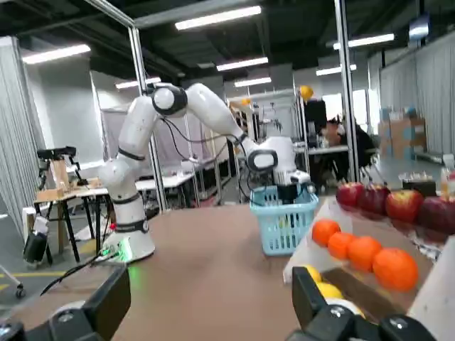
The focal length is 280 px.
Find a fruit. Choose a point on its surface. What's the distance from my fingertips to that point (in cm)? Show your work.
Where the fingertips would meet: pixel (213, 268), depth ~ 15.6 cm
Fruit: pixel (395, 269), depth ~ 50.4 cm
Ahead = object depth - fingertip depth = 50.4 - 15.6 = 34.8 cm
Right of the fingertips ~ 31.7 cm
Down from the fingertips ~ 12.6 cm
Straight-line distance = sqrt(ahead**2 + right**2 + down**2) = sqrt(34.8**2 + 31.7**2 + 12.6**2) = 48.7 cm
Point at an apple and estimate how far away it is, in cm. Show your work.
Pixel: (348, 192)
Edge pixels: (343, 207), (353, 182)
Span in the image = sqrt((353 - 343)**2 + (207 - 182)**2) = 27 px
Actual span ~ 7.1 cm
Depth = focal length * actual span / span in the image = 280 * 7.1 / 27 = 73.6 cm
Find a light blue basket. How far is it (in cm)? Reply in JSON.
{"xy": [283, 223], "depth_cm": 89.9}
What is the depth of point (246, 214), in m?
1.42
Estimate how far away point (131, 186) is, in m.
1.00
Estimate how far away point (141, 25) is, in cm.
159.2
